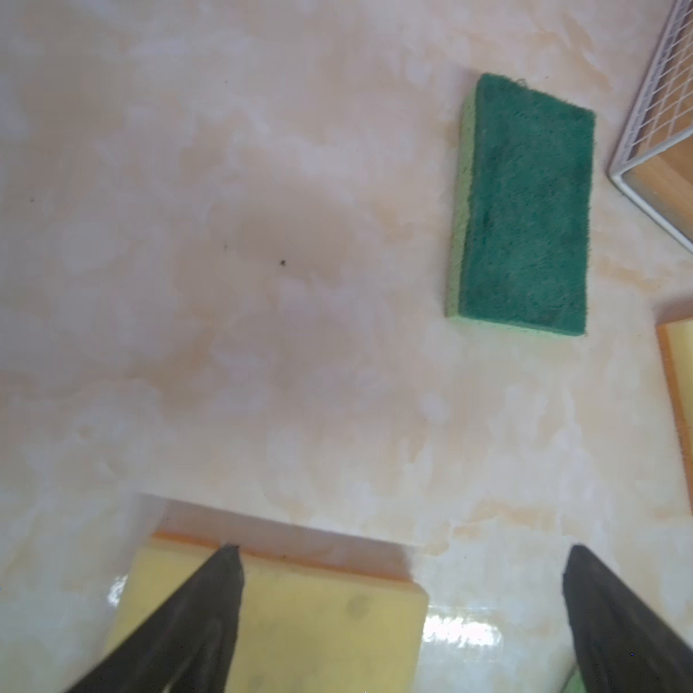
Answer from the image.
To align with the gripper, the green sponge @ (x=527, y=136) must be shifted in the image frame to the left.
best vertical move in the frame to get away from the green sponge: down
